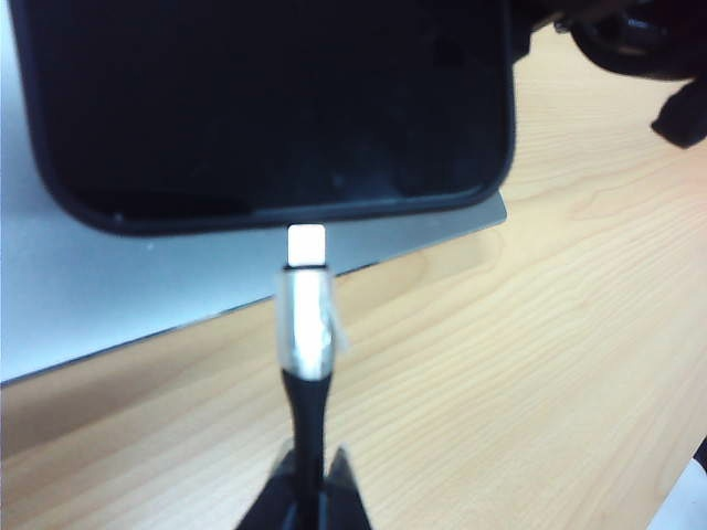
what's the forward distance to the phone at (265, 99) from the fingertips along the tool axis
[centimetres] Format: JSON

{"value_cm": 1.3}

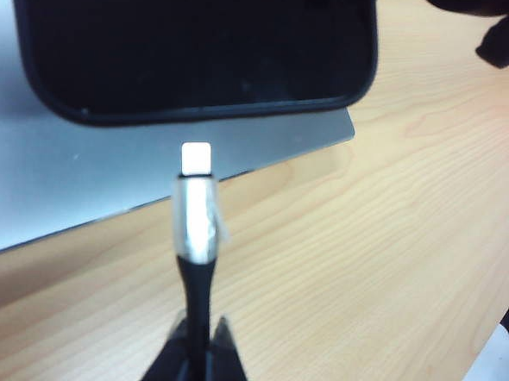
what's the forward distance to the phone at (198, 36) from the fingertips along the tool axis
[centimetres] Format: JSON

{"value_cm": 1.8}

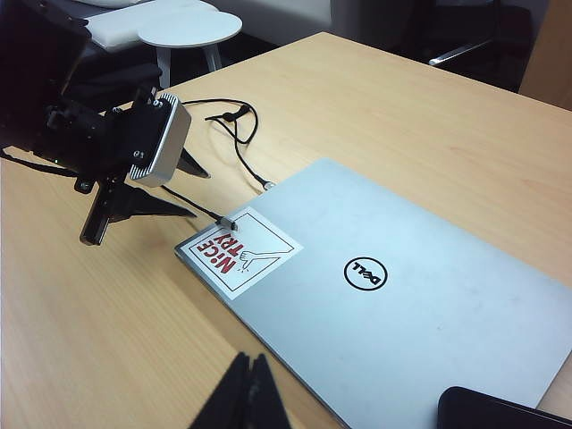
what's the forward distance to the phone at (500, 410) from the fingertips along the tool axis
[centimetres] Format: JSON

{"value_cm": 10.6}

